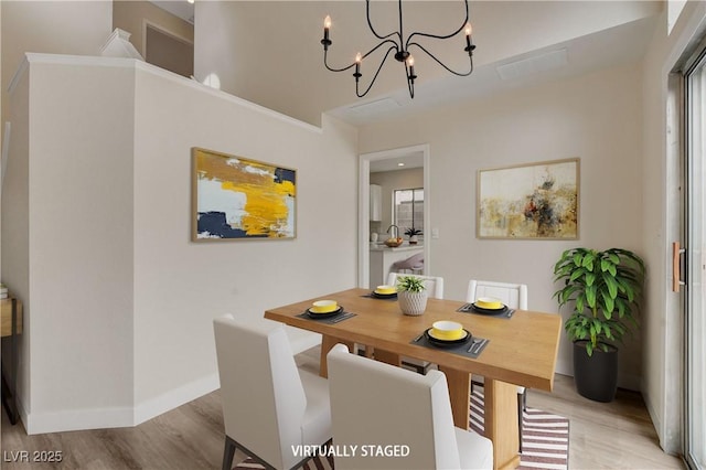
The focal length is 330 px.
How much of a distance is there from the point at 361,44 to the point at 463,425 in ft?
10.7

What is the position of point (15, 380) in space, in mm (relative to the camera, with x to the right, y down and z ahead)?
(-2268, 976, 2221)

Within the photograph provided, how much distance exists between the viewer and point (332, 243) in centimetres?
379

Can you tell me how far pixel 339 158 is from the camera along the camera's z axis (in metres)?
3.85

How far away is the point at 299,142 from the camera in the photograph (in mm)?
3318

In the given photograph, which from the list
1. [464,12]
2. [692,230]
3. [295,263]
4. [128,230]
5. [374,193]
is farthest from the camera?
[374,193]

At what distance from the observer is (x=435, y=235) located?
139 inches

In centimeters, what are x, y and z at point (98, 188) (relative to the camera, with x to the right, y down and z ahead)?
(-161, -30, 208)

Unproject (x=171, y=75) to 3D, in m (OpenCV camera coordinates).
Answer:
(-1.26, -1.11, 2.30)

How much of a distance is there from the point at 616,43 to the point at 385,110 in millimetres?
1946

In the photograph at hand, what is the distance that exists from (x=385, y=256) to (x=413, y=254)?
1095mm

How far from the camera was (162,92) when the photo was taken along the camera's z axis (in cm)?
226

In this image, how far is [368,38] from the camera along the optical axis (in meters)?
3.18

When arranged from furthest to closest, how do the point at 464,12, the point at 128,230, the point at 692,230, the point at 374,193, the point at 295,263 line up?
the point at 374,193, the point at 295,263, the point at 464,12, the point at 128,230, the point at 692,230

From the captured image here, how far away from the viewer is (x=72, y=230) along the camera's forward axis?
6.72 ft

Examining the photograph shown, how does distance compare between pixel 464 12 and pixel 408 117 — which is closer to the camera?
pixel 464 12

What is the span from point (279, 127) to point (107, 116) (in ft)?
4.45

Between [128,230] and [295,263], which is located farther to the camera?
[295,263]

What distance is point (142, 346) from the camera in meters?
2.18

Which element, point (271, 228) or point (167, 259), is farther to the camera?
point (271, 228)

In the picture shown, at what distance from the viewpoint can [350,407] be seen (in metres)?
1.00

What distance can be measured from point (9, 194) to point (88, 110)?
993mm

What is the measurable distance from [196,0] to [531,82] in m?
4.63
